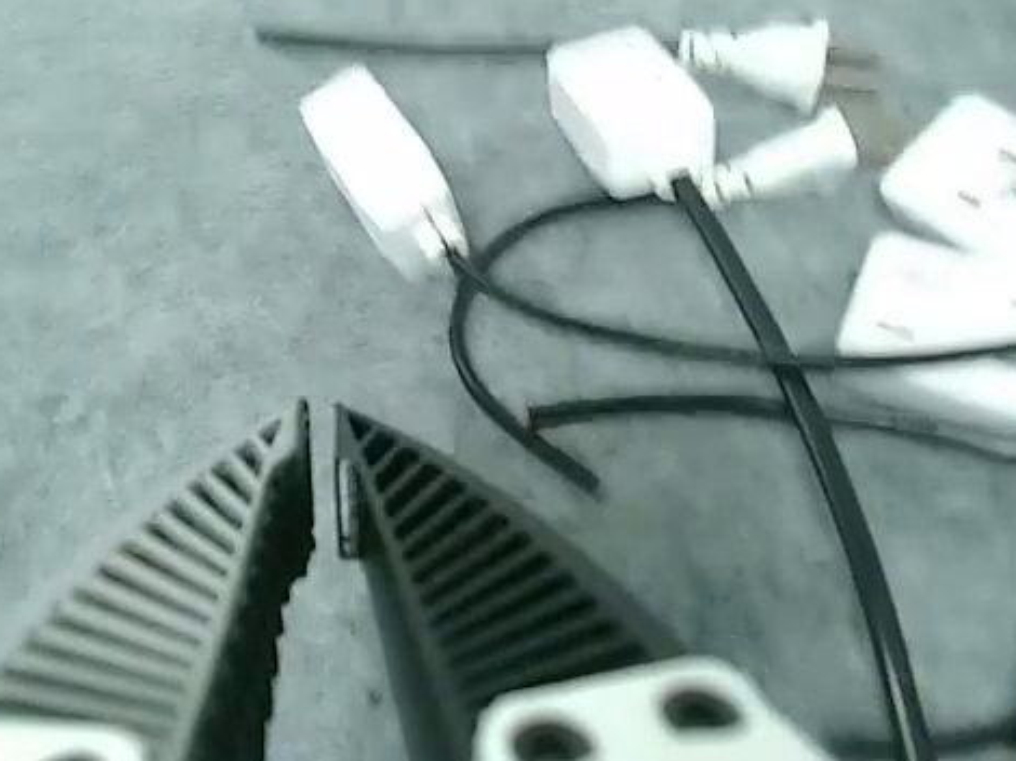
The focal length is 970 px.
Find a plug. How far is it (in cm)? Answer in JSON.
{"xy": [383, 169], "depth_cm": 24.4}
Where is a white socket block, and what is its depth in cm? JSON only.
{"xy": [926, 295], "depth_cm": 21.3}
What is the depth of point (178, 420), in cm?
23.1
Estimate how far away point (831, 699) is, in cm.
18.3
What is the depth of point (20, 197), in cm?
28.3
